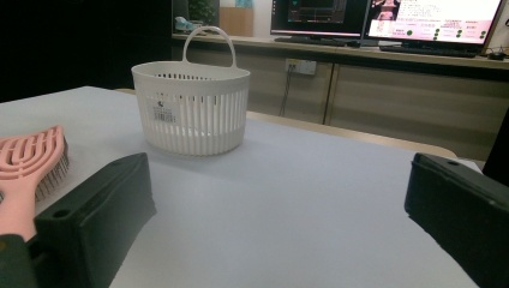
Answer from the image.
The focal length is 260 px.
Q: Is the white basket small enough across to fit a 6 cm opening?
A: No.
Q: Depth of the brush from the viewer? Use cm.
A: 24.8 cm.
